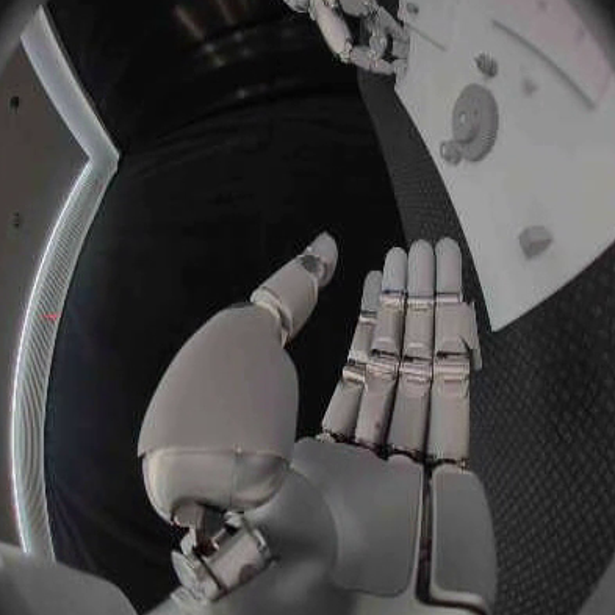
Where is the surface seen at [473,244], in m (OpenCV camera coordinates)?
(0.180, -0.056, 0.187)

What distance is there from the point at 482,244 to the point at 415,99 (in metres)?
0.229

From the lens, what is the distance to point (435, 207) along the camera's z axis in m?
0.273

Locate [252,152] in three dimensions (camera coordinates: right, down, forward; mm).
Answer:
(-286, -650, 993)

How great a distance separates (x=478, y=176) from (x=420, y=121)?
15.6 cm

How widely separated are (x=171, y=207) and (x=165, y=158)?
1.794 feet

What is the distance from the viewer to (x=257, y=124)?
109.9cm

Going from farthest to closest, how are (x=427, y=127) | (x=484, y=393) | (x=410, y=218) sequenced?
(x=410, y=218)
(x=427, y=127)
(x=484, y=393)

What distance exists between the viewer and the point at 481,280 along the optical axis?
0.179 meters

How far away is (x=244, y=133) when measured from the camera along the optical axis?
108.0 cm

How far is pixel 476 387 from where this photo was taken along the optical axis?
7.63 inches

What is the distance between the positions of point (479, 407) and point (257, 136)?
1.303 metres

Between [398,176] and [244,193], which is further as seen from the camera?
[244,193]

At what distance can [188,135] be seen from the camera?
48.19 inches

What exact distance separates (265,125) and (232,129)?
235 mm

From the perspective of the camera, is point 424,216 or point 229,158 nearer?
point 424,216

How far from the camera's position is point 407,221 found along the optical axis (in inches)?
15.44

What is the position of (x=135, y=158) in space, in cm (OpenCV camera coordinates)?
(-143.2, -100.5, 128.3)

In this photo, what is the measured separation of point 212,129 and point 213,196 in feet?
2.096

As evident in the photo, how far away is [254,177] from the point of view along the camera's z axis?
916 mm

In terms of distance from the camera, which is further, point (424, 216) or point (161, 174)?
point (161, 174)

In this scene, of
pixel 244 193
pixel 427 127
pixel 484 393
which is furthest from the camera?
pixel 244 193

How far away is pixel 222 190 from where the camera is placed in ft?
3.032
